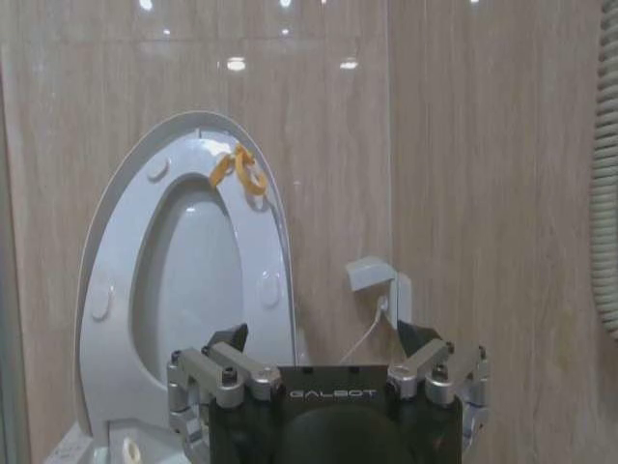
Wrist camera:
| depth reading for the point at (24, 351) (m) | 0.880 |
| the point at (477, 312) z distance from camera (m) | 0.501 |
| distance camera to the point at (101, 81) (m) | 0.844 |
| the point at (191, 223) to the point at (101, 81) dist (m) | 0.490 |
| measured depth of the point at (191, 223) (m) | 0.630 |
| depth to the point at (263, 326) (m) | 0.543 |
